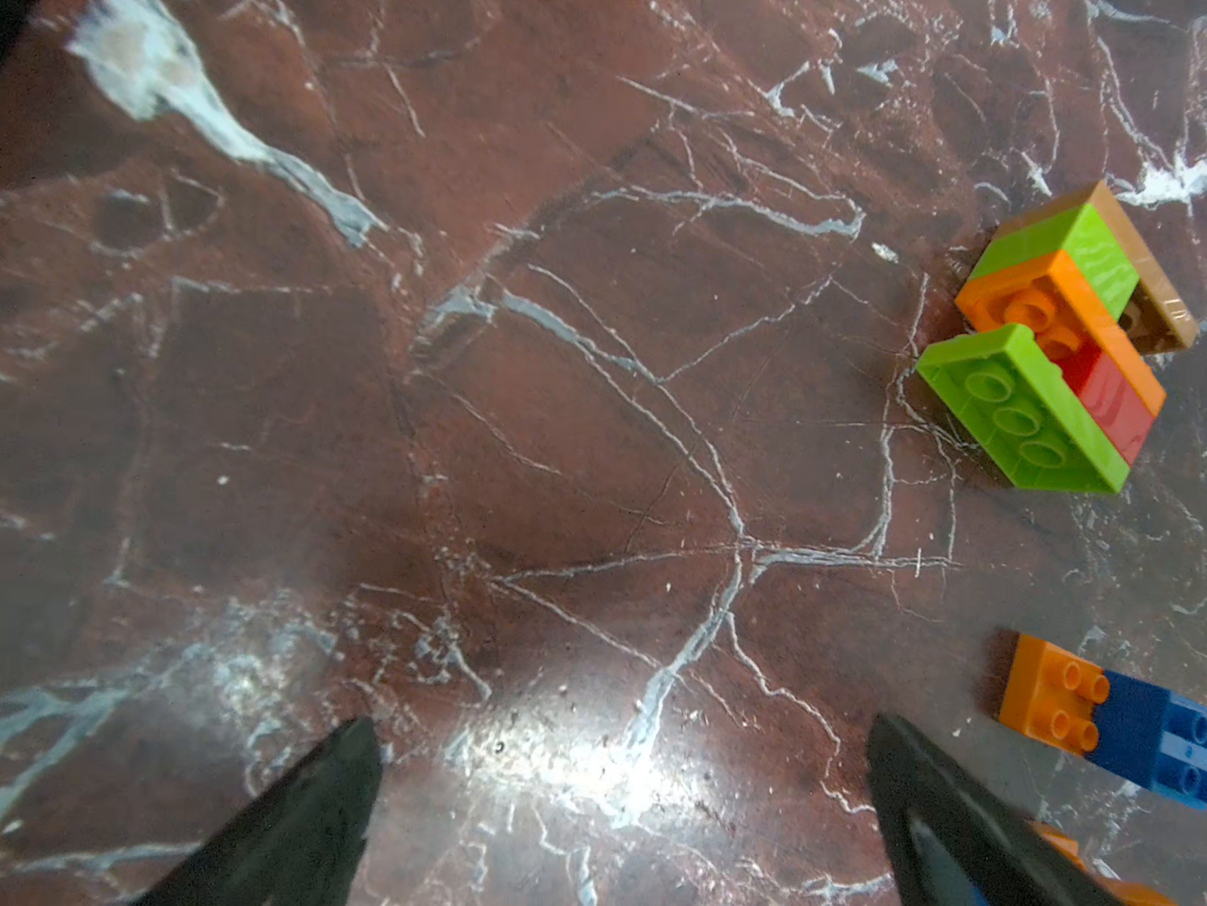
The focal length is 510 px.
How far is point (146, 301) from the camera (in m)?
0.11
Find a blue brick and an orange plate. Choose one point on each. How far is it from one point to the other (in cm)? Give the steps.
Blue brick: pixel (1168, 741), depth ≈ 17.0 cm
Orange plate: pixel (1037, 294), depth ≈ 15.9 cm
Offset in the image plane ≈ 14.7 cm
Depth offset = 17.0 - 15.9 = 1.1 cm
Distance = sqrt(offset in the image plane^2 + depth offset^2) = sqrt(14.7^2 + 1.1^2) = 14.7 cm
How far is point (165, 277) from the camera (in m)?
0.11
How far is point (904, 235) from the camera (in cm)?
17.3
